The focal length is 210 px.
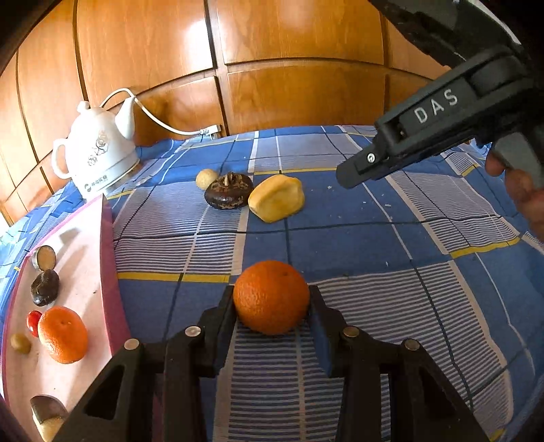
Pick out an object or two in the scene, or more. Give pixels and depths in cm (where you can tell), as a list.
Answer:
- pink tray [92, 245]: 17.6 cm
- red fruit [33, 322]
- small tan fruit [206, 178]: 22.0 cm
- white electric kettle [100, 151]: 24.3 cm
- dark brown fruit [228, 195]: 18.6 cm
- yellow fruit [276, 202]: 17.7 cm

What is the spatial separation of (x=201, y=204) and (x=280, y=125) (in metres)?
0.318

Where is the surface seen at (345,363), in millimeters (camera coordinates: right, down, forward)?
(27, 46, 62)

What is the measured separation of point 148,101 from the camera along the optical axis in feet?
1.147

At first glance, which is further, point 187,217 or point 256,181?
point 256,181

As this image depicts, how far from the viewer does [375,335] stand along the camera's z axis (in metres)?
0.097

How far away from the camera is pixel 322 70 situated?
33.3 cm

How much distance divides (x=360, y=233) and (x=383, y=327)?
0.082 meters

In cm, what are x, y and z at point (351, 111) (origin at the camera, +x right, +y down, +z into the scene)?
(18.6, -29.2, 39.4)

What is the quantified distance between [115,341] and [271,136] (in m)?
0.384

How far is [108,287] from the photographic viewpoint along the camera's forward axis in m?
0.109

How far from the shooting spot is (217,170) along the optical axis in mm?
267

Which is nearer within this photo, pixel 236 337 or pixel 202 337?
pixel 202 337

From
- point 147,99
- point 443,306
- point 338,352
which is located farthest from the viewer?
point 147,99

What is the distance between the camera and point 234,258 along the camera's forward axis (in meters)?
0.151

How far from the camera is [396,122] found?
2.52 inches

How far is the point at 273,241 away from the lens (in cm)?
16.1

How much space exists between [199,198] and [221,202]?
0.046 meters
